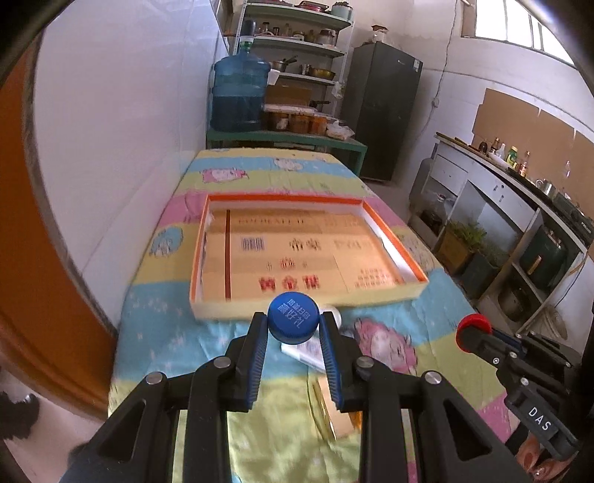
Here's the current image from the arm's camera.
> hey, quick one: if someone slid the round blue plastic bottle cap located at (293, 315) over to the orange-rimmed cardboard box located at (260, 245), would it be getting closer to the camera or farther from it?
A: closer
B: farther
B
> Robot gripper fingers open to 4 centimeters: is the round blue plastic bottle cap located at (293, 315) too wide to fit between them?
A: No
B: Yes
A
